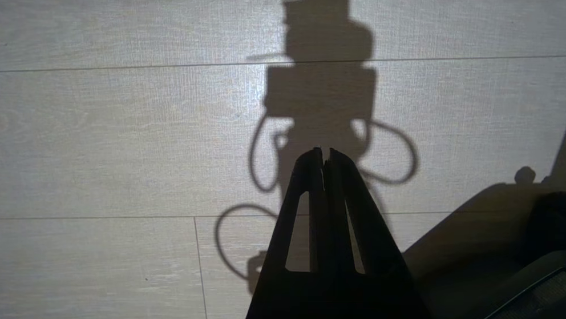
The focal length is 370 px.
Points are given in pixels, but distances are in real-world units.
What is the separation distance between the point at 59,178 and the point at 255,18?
1.098 feet

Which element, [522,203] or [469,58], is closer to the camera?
[469,58]

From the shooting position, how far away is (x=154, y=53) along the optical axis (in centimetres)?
45.4

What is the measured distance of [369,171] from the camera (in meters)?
0.479

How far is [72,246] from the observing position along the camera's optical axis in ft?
1.747

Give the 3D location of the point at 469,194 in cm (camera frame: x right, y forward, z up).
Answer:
(24.5, 48.1, -4.5)

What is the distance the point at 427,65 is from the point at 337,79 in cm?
10.7

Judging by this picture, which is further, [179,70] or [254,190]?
[254,190]

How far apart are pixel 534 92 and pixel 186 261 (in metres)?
0.502

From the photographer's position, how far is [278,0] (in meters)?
0.433

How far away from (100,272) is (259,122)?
32.7cm

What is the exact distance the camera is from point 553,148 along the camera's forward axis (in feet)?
1.515

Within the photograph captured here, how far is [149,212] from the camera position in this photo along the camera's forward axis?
509mm

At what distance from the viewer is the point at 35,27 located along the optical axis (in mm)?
453

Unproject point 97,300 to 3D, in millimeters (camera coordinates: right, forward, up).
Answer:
(-281, 558, -214)

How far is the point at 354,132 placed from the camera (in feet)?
1.535

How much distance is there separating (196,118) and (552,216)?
446mm

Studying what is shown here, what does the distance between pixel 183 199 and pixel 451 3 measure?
1.324 ft

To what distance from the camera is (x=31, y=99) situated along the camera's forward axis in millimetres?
477

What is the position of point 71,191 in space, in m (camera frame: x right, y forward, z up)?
(-0.286, 0.508, -0.043)
